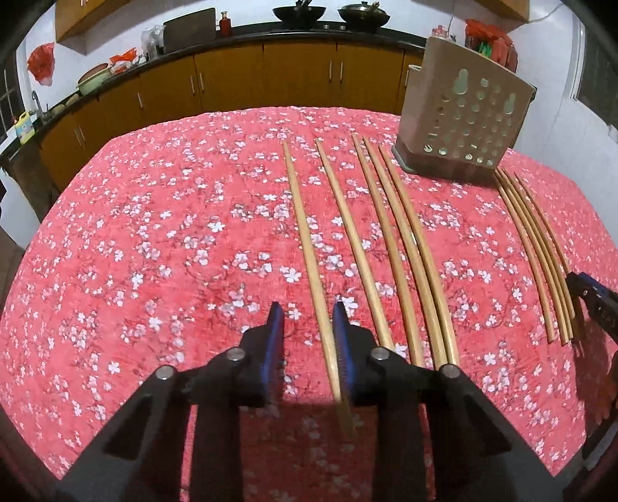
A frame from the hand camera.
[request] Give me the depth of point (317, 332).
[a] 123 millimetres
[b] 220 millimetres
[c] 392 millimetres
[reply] a
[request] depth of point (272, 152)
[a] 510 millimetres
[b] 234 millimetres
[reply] b
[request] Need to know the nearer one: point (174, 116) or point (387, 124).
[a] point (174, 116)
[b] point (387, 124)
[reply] b
